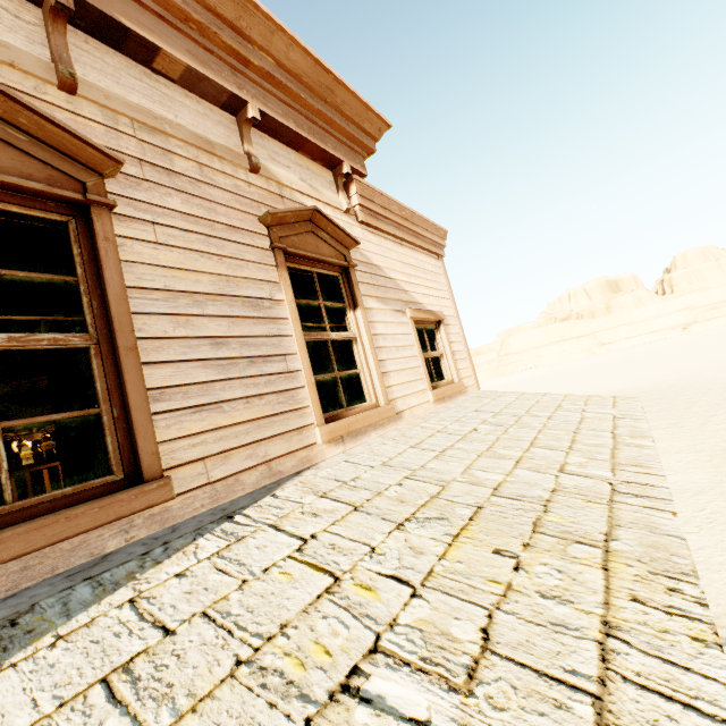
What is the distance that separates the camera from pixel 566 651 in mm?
1161

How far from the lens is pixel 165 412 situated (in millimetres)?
2215

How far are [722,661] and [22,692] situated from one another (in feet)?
6.93

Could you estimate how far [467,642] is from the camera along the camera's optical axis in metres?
1.21

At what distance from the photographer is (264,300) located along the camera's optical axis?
3.10 m

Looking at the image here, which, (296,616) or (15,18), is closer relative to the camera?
(296,616)

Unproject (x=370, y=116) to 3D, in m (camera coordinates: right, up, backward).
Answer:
(0.09, 3.15, -4.64)

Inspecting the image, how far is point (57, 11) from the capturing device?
7.24 feet

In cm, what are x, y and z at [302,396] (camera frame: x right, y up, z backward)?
(-53, -29, -315)

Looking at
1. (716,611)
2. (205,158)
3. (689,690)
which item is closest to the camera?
(689,690)

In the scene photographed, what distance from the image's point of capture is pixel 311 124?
4023 mm

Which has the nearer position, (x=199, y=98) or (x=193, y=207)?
(x=193, y=207)

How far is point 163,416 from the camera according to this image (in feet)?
7.23

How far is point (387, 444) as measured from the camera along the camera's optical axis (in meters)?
3.58

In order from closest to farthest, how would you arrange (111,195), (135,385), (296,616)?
(296,616), (135,385), (111,195)

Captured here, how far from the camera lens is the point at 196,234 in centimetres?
273

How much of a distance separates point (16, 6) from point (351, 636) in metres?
3.76

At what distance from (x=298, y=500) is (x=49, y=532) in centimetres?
124

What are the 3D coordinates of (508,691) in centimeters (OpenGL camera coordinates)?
(42, -94, -104)

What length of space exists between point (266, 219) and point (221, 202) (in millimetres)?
396

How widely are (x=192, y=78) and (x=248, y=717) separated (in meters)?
3.94

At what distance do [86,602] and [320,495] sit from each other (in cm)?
128
